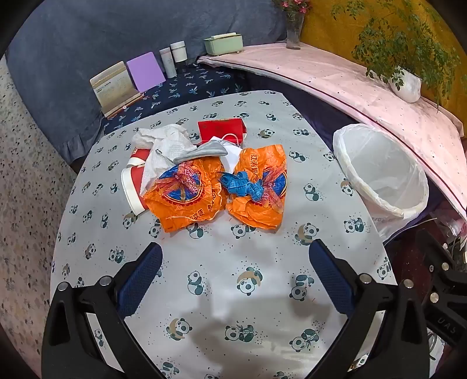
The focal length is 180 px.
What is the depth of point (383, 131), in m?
0.323
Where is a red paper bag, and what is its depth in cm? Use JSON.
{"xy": [221, 129], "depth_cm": 35.2}
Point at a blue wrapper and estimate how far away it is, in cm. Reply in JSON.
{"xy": [242, 185], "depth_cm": 25.3}
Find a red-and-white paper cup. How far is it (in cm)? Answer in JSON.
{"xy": [133, 186], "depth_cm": 27.6}
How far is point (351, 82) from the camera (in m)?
0.473
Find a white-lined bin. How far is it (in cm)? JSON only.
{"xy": [382, 172], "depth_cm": 37.6}
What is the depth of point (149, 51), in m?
0.697
